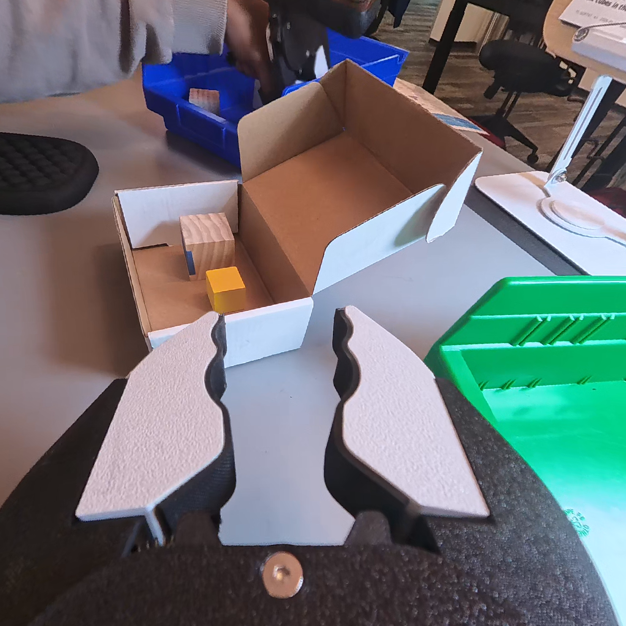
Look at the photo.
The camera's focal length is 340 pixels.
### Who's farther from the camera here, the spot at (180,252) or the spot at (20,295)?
the spot at (180,252)

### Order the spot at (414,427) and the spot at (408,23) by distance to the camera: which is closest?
the spot at (414,427)

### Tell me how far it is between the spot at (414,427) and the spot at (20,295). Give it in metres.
0.303 meters

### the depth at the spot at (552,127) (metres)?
3.195 meters

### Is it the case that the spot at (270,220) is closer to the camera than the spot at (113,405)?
nope

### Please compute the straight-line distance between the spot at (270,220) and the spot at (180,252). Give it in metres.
0.096 meters

